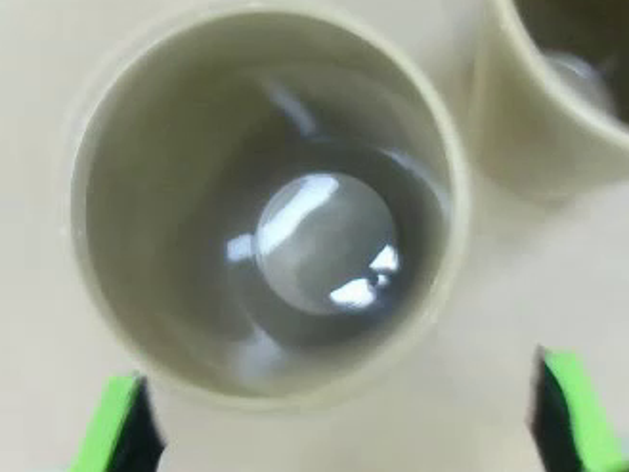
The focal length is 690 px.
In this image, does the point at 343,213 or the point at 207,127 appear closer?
the point at 207,127

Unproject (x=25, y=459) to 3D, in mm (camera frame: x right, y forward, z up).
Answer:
(-142, 314, -114)

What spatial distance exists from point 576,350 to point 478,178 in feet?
0.289

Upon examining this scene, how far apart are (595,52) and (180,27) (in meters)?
0.210

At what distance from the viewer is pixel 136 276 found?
17.5cm

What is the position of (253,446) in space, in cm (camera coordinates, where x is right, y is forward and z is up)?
(-2.7, 30.3, -9.5)

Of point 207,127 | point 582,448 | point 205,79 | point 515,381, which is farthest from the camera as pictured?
point 515,381

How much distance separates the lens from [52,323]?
1.035 feet

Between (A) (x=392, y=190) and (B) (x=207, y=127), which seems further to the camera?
(A) (x=392, y=190)

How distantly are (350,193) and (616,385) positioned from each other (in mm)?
148

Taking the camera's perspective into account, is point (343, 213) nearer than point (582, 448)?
No

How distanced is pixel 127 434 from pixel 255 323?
186mm

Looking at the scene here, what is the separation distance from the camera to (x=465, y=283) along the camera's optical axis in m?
0.296

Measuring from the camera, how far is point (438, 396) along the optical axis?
29.6 centimetres

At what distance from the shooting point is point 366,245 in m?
0.301

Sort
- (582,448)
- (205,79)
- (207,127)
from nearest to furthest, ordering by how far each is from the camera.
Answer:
(582,448)
(205,79)
(207,127)

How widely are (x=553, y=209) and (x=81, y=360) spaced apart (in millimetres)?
227

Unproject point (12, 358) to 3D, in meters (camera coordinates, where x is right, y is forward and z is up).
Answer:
(-0.148, 0.317, -0.063)

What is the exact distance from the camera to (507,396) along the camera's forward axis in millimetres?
293

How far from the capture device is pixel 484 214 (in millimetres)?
296

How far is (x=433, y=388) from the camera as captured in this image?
296mm

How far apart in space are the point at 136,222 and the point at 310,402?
70mm

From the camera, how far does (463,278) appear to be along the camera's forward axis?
297 millimetres
